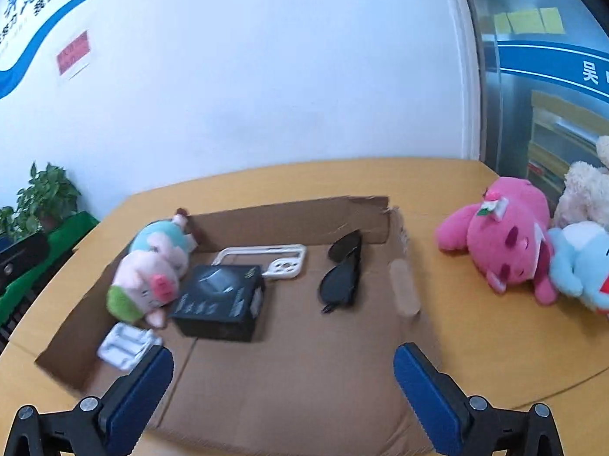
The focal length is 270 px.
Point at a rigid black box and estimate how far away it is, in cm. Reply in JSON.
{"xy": [221, 303], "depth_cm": 31.4}
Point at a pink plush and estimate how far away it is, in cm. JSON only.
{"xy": [504, 244], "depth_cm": 25.5}
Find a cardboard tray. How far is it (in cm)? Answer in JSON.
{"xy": [282, 418], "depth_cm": 23.4}
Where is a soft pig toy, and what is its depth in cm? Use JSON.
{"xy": [147, 279], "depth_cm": 33.5}
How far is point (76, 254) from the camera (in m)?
0.67
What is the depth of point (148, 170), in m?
0.92
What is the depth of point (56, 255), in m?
0.92
